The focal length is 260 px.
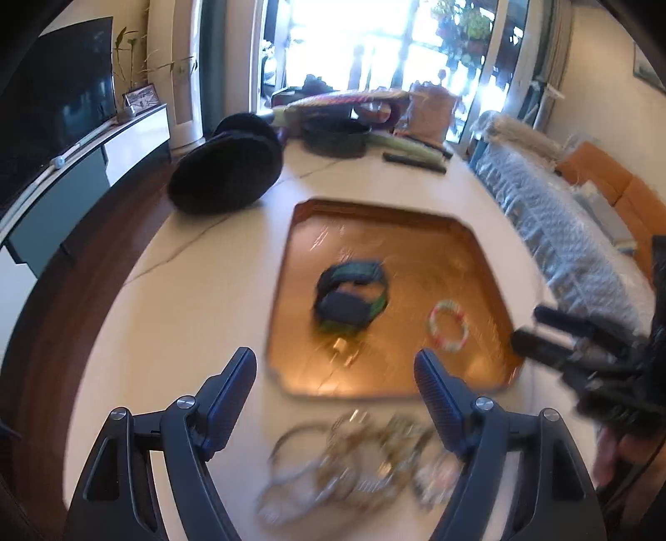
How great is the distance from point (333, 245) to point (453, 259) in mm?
161

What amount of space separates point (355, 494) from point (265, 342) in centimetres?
14.1

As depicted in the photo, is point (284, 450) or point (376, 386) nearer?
point (284, 450)

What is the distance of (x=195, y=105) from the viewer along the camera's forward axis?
124.0 centimetres

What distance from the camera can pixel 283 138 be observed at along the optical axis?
0.477 metres

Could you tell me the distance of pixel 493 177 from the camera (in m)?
1.197

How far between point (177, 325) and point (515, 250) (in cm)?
49.6

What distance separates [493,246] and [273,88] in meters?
3.028

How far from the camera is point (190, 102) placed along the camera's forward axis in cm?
117.1

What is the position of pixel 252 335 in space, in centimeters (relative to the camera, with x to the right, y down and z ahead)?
(-7.2, 4.7, 21.5)

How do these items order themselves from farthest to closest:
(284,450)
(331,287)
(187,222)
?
(187,222), (331,287), (284,450)

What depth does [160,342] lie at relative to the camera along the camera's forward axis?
0.633 ft

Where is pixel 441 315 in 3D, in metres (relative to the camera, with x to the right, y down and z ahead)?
(0.112, 0.035, 0.252)

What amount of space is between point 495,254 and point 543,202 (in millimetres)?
883

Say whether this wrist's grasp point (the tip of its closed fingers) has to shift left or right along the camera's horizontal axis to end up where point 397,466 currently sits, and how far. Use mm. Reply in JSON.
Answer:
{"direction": "right", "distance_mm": 47}

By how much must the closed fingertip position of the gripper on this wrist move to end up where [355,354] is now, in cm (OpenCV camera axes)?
(1.8, 2.7, 8.3)

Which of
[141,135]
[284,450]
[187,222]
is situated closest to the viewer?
[284,450]

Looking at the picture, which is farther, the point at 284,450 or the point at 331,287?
the point at 331,287

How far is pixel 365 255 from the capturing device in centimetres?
29.6

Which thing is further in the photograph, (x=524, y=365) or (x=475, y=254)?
(x=475, y=254)

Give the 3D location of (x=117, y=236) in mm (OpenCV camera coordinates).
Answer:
(-996, -211, 850)

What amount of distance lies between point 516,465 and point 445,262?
25.8cm

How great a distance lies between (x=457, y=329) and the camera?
0.243 metres

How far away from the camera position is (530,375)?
8.37 inches

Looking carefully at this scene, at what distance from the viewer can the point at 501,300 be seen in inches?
10.20

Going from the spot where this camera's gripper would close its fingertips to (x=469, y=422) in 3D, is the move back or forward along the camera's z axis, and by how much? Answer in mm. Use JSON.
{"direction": "back", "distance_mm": 66}

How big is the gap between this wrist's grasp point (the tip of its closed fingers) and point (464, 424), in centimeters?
7.9
